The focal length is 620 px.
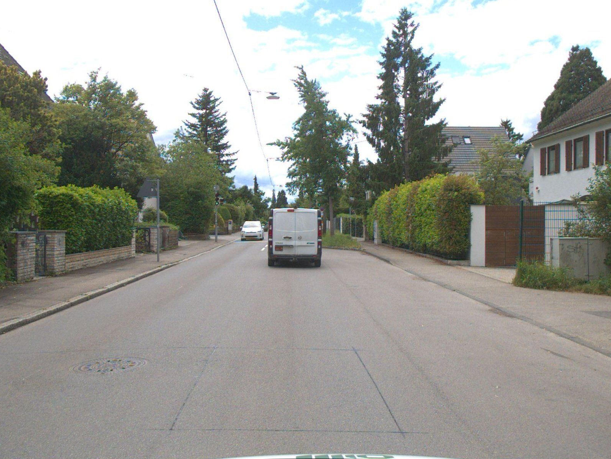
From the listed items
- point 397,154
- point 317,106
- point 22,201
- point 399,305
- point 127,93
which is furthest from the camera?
point 397,154

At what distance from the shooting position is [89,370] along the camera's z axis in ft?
21.5

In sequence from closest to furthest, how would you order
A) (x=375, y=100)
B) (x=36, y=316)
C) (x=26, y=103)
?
(x=36, y=316), (x=26, y=103), (x=375, y=100)

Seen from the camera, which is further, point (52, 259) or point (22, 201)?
point (52, 259)

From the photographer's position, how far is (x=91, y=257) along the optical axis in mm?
19326

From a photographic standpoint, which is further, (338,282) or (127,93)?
(127,93)

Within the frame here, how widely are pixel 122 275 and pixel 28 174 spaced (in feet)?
14.7

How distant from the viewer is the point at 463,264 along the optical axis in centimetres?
2189

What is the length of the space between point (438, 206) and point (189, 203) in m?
27.8

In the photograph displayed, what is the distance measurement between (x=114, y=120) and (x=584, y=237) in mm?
25417

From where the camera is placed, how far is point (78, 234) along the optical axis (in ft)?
57.8

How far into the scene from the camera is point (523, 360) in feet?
23.5

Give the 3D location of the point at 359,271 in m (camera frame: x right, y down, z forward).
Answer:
(1.77, 1.30, 20.11)

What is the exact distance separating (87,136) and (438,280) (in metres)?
22.9

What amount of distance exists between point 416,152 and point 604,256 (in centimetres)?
2660

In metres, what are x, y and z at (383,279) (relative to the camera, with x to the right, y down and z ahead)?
(2.19, 1.34, 17.24)

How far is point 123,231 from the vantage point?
73.4ft

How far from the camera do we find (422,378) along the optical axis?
625 centimetres

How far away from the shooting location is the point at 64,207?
674 inches

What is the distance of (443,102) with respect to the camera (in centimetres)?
4464

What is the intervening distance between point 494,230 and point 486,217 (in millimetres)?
542

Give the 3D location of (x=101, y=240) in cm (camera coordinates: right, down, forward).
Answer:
(-655, 32, 1987)

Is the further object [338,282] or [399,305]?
[338,282]
